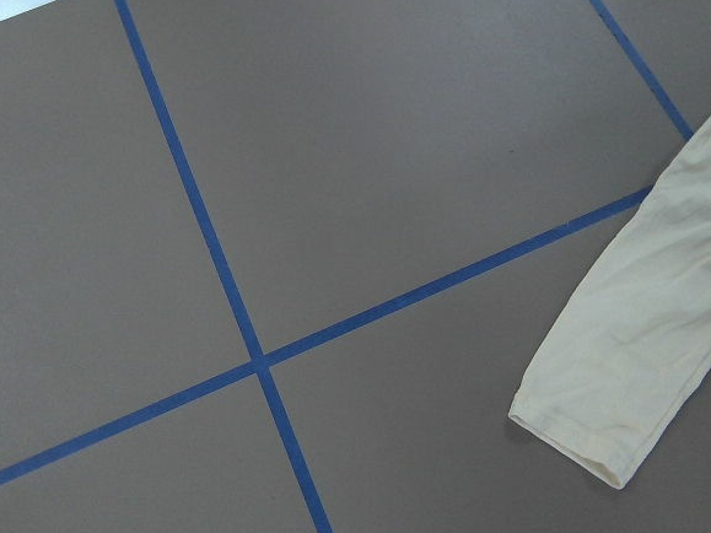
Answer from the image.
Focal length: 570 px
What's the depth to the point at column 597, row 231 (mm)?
Roughly 461 millimeters from the viewpoint.
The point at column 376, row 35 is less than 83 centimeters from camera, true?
Yes.
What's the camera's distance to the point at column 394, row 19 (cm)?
52.4 centimeters from the camera.
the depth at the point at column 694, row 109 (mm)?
Maybe 490 millimeters.
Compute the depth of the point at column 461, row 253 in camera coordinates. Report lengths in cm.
I'd say 45.8 centimeters.
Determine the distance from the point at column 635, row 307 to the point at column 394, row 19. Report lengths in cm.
Estimated: 32.5 centimeters.
